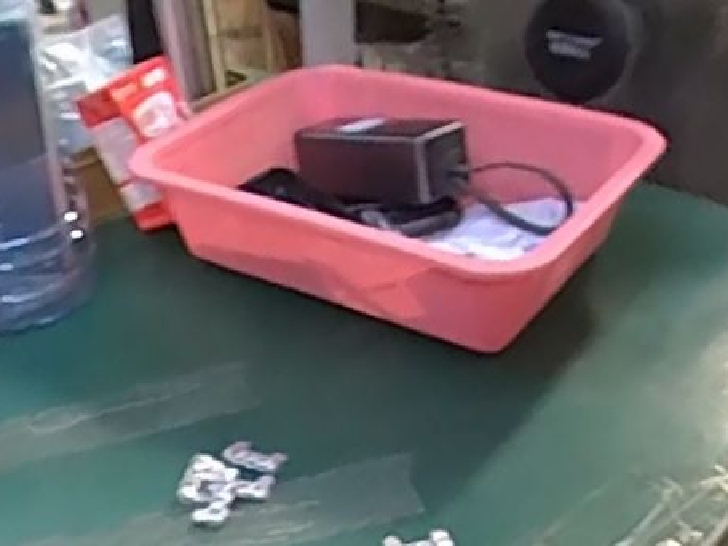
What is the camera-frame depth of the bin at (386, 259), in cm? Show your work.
Edge pixels: (136, 148), (602, 243)
True size across the view: about 31.6 cm
Apparent size = sqrt((602 - 136)^2 + (243 - 148)^2) = 476 px
Focal length: about 1010 px
Depth = focal length * true size / apparent size = 1010 * 31.6 / 476 = 67.1 cm
